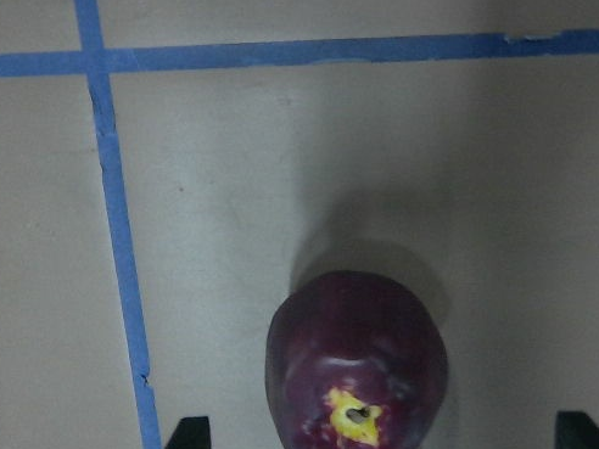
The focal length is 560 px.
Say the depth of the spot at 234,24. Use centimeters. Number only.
23.8
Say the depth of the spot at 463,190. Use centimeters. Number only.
24.6
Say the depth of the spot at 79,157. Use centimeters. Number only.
26.2
